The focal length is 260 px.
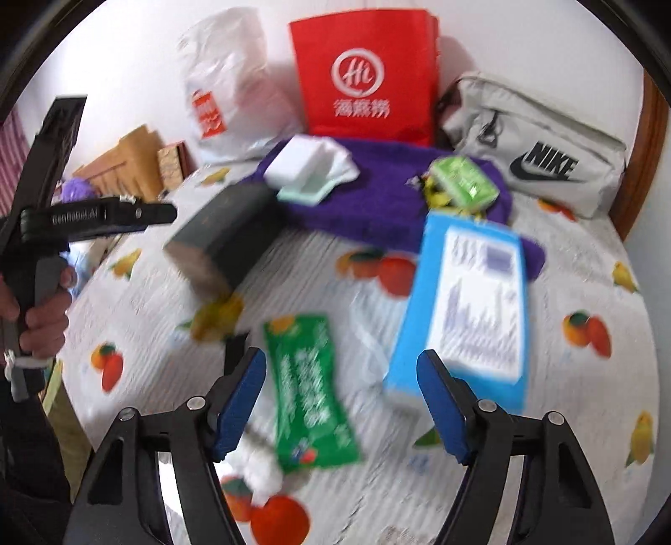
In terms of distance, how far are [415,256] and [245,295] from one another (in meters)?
0.178

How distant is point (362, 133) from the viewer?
0.390 metres

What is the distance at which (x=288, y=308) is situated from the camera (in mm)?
234

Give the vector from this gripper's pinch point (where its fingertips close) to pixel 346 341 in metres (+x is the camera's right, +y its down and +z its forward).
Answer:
(0.004, 0.009, 0.079)

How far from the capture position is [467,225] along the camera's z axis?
0.635 ft

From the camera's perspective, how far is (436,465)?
0.452 feet

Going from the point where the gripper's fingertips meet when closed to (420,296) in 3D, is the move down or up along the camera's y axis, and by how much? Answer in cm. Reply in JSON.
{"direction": "up", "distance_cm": 3.0}

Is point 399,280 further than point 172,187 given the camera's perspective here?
No

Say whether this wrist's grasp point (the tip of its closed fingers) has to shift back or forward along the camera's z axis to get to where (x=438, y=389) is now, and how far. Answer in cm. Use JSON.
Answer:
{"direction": "back", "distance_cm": 4.2}

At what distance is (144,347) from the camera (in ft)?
0.709

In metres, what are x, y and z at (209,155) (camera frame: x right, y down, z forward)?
(-0.292, -0.288, 0.469)

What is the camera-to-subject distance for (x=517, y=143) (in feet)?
0.896

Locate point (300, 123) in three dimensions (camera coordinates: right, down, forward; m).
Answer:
(-0.079, -0.316, 0.432)

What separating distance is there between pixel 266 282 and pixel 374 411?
0.162m

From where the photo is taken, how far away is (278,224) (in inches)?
11.32

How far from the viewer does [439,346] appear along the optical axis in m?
0.137

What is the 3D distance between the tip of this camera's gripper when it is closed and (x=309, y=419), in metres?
0.072

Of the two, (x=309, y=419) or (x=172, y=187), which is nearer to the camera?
(x=309, y=419)

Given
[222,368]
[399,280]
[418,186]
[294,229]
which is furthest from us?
[418,186]

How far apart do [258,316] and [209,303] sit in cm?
6.4

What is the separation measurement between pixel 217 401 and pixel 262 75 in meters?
0.504

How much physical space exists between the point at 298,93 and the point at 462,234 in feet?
1.593

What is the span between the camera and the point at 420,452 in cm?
14.6

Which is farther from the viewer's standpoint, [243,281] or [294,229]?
[294,229]

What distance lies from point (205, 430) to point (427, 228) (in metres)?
0.198

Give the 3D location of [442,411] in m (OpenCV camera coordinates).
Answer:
(0.037, 0.046, 0.081)

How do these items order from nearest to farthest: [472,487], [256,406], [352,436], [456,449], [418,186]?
[472,487] < [456,449] < [352,436] < [256,406] < [418,186]
